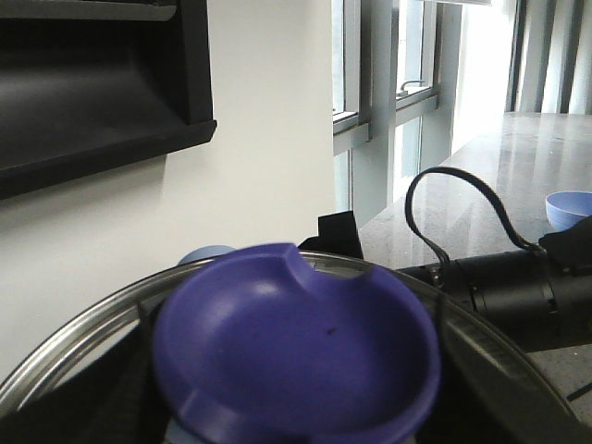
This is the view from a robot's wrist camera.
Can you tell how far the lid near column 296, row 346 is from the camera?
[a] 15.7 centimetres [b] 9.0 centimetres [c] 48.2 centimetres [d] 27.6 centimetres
b

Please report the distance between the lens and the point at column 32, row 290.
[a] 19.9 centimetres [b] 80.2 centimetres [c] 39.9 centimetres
c

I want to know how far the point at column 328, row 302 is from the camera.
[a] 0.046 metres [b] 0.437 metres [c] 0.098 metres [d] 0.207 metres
c

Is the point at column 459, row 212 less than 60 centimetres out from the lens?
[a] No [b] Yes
a

